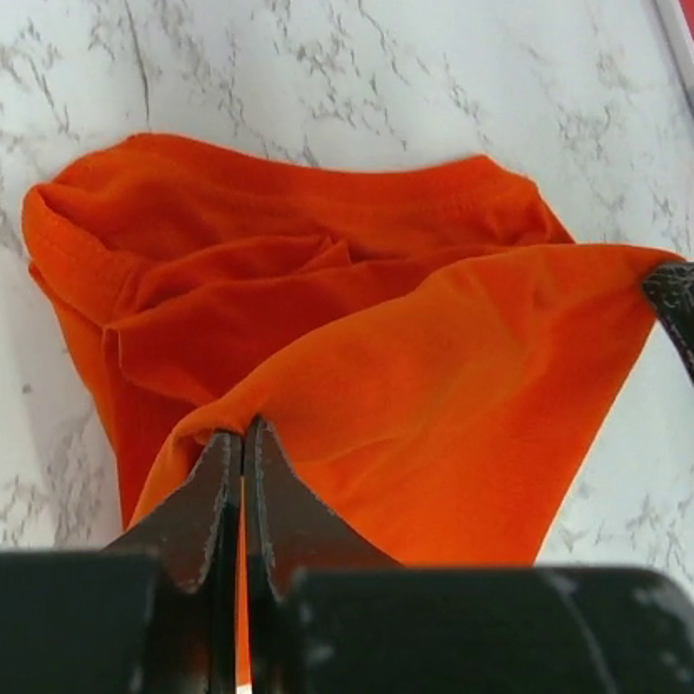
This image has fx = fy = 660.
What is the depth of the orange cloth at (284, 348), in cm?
25.6
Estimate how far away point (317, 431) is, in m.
0.159
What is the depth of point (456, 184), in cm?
33.2
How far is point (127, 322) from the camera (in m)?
0.254
